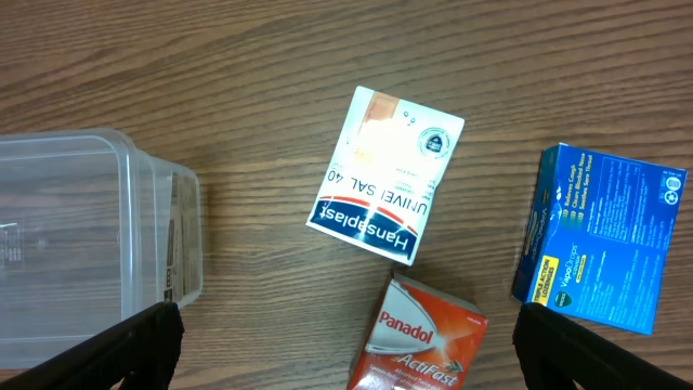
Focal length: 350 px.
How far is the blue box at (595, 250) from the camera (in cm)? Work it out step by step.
Actual size ≈ 10.9 cm
Edge pixels: (581, 317), (616, 158)
Apparent size = √((616 - 581)² + (317 - 158)²) = 163 px
Distance from the camera = focal length · actual size / apparent size = 350 · 10.9 / 163 = 23.4 cm
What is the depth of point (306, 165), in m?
0.289
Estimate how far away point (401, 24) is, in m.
0.286
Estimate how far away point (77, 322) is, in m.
0.303
